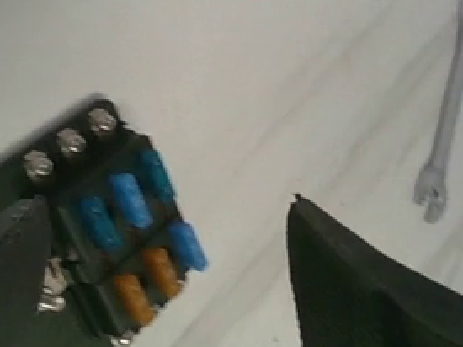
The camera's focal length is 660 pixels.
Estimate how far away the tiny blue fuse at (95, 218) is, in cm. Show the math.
True size: about 1.9 cm
Edges: (86, 197), (111, 250)
Size in the image = sqrt((111 - 86)^2 + (250 - 197)^2) = 59 px
Distance = focal length * true size / size in the image = 660 * 1.9 / 59 = 21.3 cm
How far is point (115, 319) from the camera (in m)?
0.22
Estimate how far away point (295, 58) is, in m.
0.33
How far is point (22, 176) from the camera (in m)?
0.21
